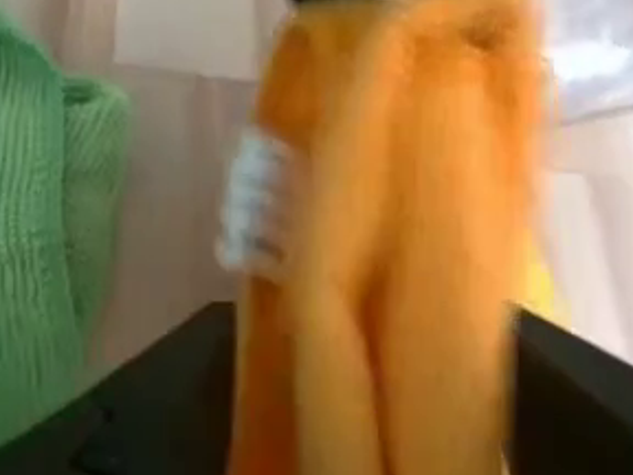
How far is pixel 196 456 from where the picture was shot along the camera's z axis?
0.085 m

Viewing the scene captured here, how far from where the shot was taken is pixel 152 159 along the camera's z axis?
18.7 cm

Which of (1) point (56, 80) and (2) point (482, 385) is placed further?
(1) point (56, 80)

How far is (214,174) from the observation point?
192 millimetres

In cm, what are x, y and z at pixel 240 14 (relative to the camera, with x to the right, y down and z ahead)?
(-2.3, -6.8, 21.3)

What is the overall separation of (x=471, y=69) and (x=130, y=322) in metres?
0.114

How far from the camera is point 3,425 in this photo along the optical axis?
135 mm

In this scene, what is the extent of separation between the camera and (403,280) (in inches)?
3.28

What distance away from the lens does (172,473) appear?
0.075 m

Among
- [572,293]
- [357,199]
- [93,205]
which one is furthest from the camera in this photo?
[572,293]

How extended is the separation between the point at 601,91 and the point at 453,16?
0.200 metres

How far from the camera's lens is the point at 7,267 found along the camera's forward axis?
0.140 m

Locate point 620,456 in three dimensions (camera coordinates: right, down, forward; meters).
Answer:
(0.031, 0.022, 0.074)

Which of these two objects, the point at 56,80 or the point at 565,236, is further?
the point at 565,236

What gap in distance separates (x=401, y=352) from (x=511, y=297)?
15 millimetres

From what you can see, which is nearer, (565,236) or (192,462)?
(192,462)

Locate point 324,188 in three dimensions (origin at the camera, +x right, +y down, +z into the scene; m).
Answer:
(0.001, -0.006, 0.083)

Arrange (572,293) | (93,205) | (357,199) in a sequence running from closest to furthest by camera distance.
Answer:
(357,199) < (93,205) < (572,293)

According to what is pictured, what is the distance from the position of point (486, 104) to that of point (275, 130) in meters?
0.033

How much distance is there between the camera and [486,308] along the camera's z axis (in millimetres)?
83

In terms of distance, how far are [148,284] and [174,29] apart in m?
0.077

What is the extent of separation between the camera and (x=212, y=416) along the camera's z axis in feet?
0.302

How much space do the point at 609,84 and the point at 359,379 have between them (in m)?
0.224
